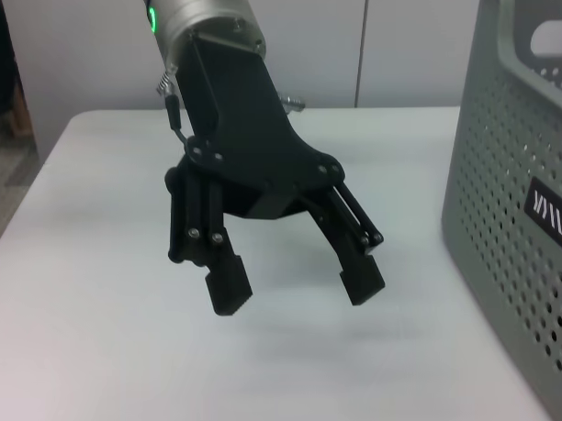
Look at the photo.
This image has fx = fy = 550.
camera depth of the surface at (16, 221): 0.443 m.
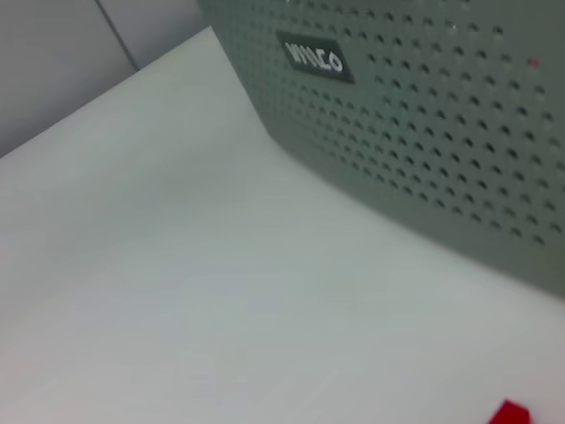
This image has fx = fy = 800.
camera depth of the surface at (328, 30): 0.323 m.
